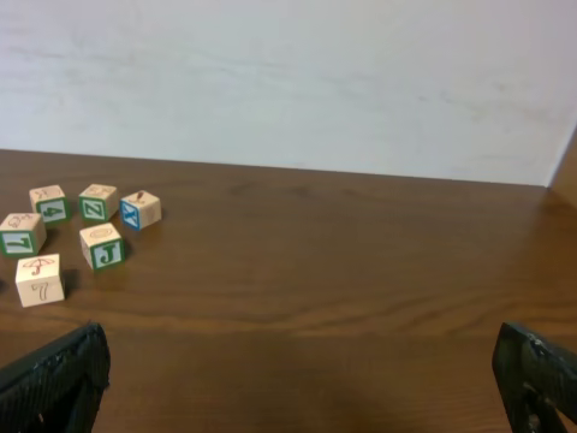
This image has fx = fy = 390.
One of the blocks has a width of 3.6 cm.
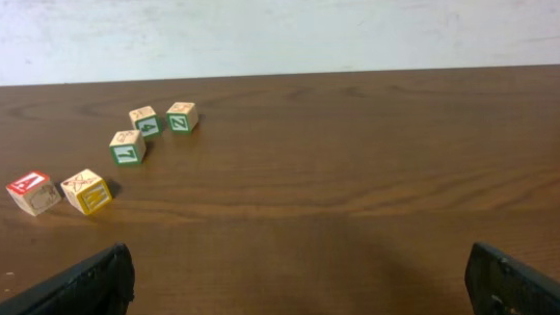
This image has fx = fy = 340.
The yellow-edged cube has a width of 3.8 cm.
